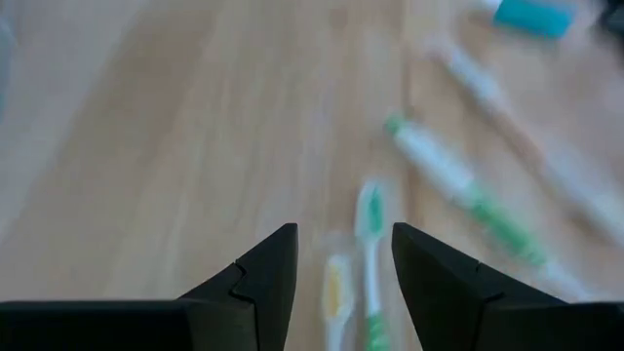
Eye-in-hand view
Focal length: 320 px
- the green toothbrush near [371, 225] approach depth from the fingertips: 60 mm
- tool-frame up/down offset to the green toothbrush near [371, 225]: 29 mm down
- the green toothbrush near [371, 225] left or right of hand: right
